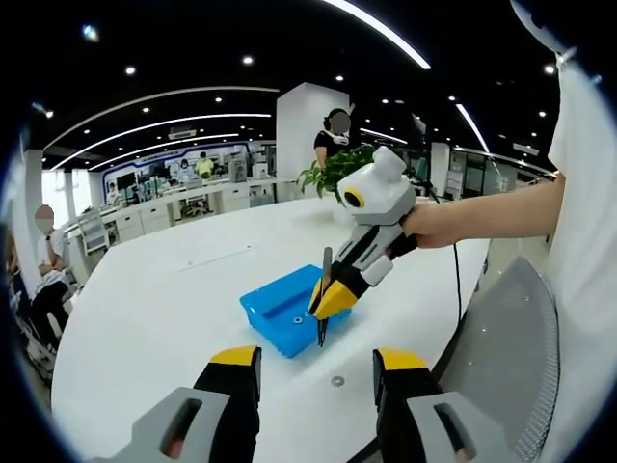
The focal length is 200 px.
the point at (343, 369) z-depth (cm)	24
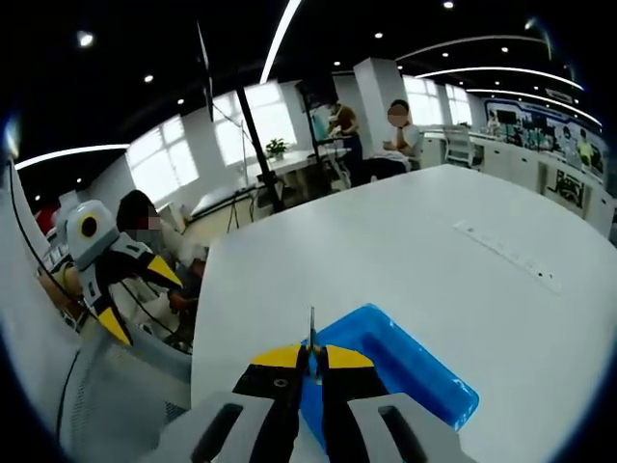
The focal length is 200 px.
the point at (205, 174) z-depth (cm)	356
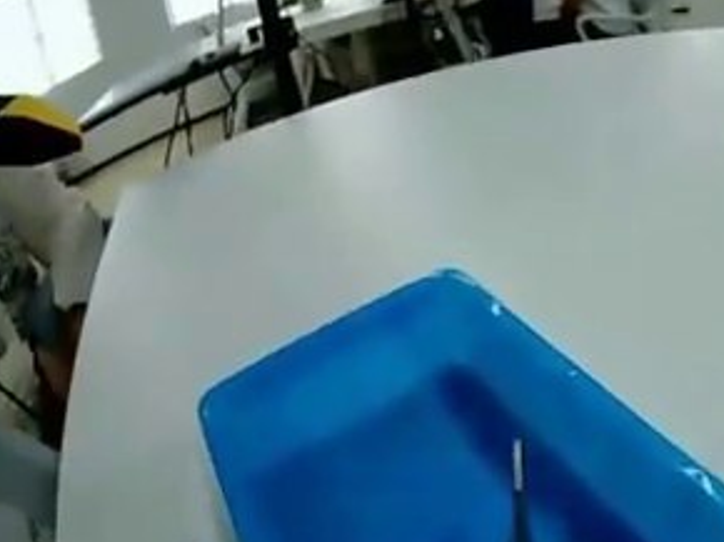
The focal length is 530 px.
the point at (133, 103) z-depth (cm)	71
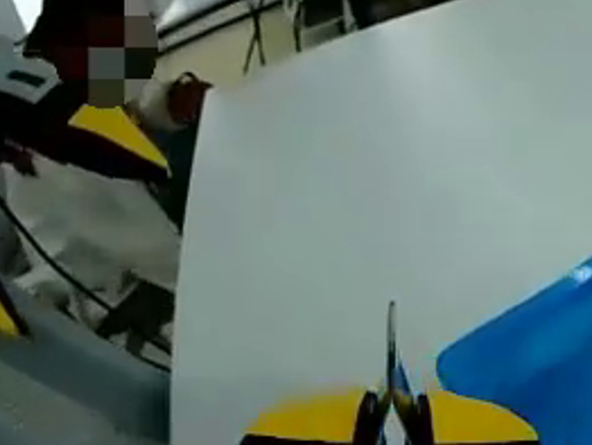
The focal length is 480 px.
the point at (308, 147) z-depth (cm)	44
